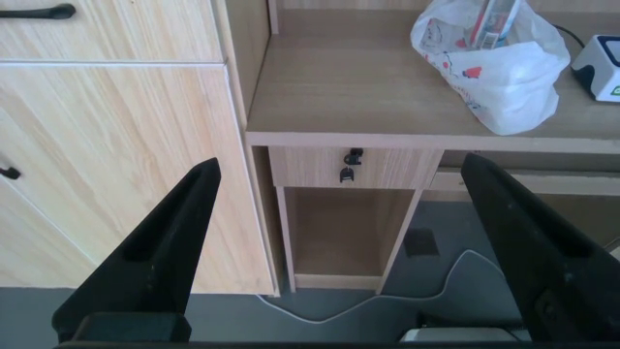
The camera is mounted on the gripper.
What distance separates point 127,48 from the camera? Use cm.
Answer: Roughly 39.1 centimetres.
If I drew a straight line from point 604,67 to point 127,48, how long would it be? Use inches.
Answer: About 28.8 inches, straight-line.
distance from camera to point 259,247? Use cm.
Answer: 74.8 centimetres or so.
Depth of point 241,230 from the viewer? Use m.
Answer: Somewhere near 0.694 metres.
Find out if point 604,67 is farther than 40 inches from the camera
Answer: no
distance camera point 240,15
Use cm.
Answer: Its depth is about 42.8 centimetres.
